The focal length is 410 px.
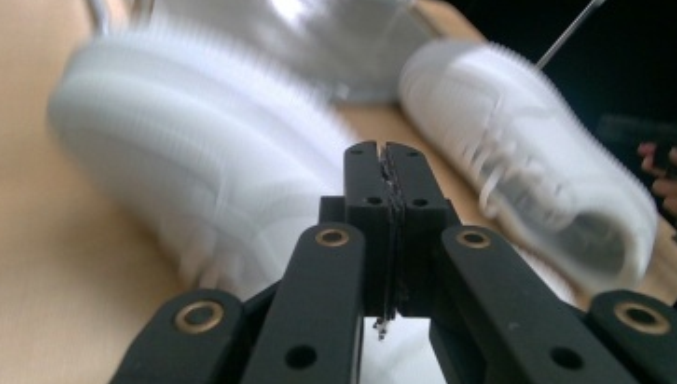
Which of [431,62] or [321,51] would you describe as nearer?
[431,62]

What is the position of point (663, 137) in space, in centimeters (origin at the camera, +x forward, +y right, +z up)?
(40.4, 33.8, 5.7)

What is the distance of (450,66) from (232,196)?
26.6 centimetres

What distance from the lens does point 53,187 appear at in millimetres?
214

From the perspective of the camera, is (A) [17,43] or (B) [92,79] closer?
(B) [92,79]

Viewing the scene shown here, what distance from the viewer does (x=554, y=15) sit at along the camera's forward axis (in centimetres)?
134.1

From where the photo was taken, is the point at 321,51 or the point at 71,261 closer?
the point at 71,261

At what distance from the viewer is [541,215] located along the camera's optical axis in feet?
1.078

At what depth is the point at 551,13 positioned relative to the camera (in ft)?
4.433

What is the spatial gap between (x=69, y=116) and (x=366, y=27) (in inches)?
16.63

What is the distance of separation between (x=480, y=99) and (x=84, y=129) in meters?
0.293

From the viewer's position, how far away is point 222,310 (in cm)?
6.2

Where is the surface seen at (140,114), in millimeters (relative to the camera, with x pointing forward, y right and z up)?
(159, -77, 30)

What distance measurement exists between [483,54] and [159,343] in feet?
1.197

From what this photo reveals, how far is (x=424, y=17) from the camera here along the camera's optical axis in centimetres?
64.3

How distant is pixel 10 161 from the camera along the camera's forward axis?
0.699 ft

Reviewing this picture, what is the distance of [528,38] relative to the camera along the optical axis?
142.3 cm

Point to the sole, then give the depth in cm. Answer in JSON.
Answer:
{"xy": [193, 163], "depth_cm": 16.1}
